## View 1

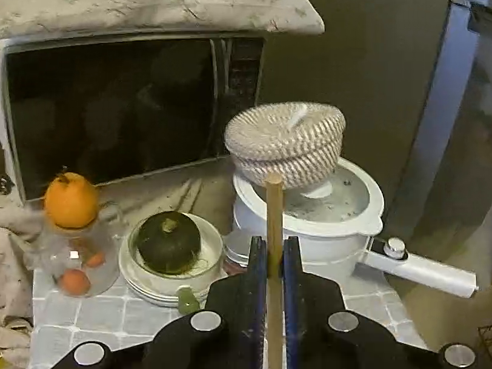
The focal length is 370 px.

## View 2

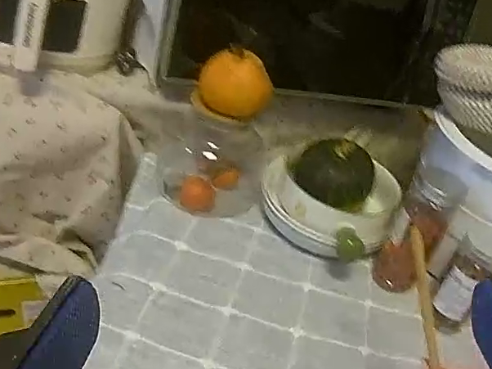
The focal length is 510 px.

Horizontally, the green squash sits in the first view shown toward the left.
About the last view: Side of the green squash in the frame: right.
